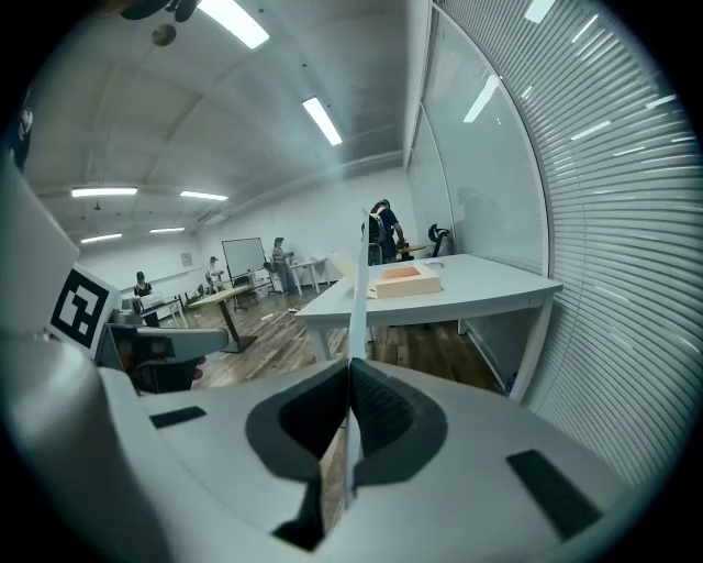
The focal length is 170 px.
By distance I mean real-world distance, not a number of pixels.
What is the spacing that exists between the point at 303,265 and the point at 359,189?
2306 mm

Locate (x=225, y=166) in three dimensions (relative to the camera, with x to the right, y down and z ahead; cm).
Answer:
(-293.4, -264.5, 289.6)

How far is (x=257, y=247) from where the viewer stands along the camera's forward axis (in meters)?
4.24

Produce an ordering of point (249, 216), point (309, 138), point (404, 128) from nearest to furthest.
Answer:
point (404, 128), point (309, 138), point (249, 216)

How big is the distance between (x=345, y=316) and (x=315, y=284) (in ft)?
11.14

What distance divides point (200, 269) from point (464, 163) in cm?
792.0

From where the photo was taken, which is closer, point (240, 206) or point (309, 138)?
point (309, 138)

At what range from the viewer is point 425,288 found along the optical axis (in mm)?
580

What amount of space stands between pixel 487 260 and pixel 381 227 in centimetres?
140.2

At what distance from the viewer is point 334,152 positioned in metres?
3.46

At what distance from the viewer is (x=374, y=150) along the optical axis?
321.8cm

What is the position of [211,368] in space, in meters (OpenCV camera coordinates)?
(-1.584, 1.017, 1.420)

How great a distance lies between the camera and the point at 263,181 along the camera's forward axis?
149.30 inches

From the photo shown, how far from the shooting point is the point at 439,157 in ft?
4.27

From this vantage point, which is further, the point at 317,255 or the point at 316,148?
the point at 317,255

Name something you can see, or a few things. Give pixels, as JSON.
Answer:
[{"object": "sheet", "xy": [357, 291]}]

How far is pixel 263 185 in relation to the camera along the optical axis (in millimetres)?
3934

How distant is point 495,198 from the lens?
70.3cm
